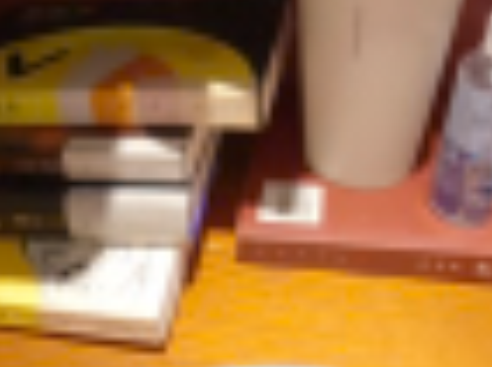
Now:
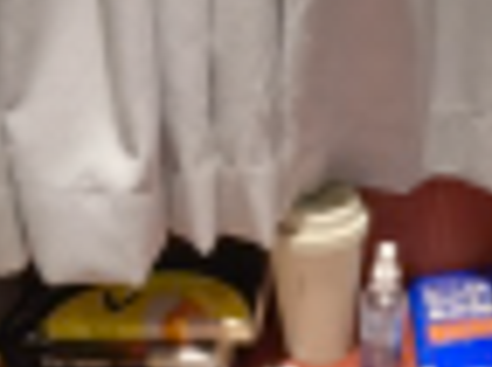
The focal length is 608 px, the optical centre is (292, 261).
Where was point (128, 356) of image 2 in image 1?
[33, 152]
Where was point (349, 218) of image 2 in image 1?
out of view
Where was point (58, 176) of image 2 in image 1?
out of view
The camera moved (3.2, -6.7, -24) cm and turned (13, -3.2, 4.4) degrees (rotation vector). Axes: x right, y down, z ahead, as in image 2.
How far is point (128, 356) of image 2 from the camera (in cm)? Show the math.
Match in image 1: (33, 152)
Lens distortion: too large to triangulate
Estimated depth ≈ 53.0 cm
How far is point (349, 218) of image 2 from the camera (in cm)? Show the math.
Match in image 1: out of view, so can't triangulate
Estimated depth ≈ 49.9 cm
